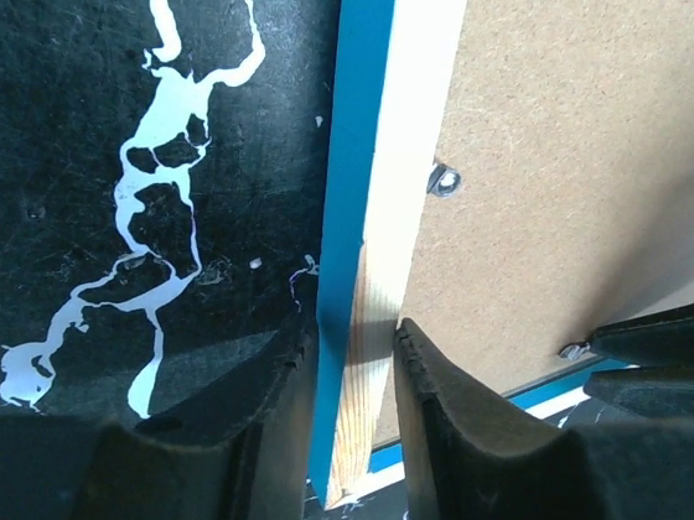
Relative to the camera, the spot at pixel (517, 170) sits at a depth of 14.0 cm.
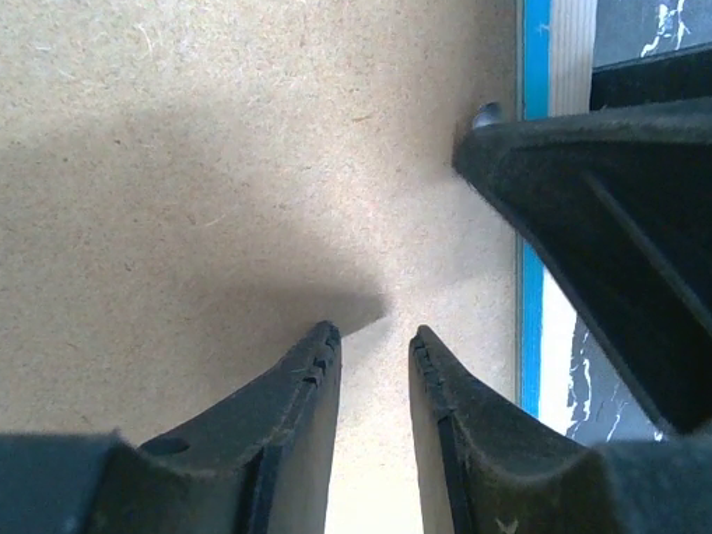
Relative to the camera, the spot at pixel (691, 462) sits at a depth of 3.2 cm.
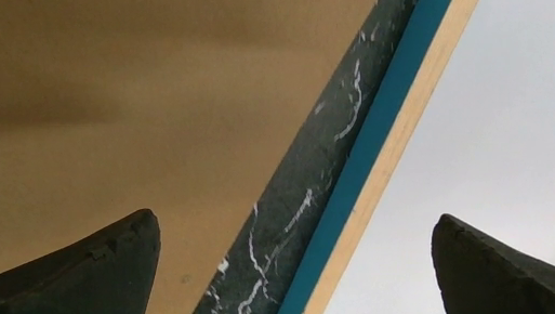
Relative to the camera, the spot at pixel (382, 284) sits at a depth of 30.4 cm.
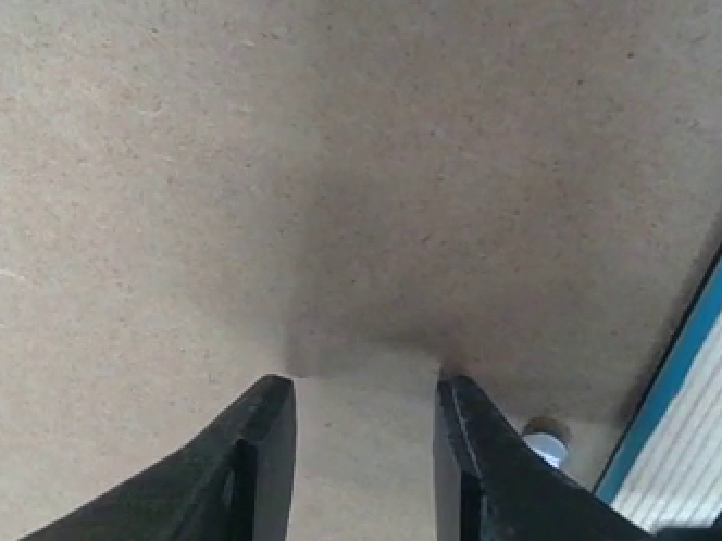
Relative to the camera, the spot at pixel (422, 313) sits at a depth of 15.2 cm.
